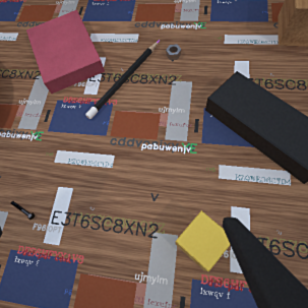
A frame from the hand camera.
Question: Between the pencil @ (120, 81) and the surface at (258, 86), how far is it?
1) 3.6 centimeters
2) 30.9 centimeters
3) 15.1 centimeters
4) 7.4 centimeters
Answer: 3

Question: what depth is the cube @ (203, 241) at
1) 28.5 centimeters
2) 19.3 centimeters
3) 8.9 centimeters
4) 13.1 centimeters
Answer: 2

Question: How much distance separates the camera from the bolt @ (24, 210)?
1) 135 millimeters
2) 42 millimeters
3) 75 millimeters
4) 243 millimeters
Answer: 4

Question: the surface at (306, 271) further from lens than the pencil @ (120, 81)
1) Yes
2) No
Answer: 2

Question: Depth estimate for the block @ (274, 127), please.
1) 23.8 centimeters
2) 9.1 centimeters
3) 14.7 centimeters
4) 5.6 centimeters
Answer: 1

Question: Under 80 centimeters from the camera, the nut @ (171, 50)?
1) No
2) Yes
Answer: 2

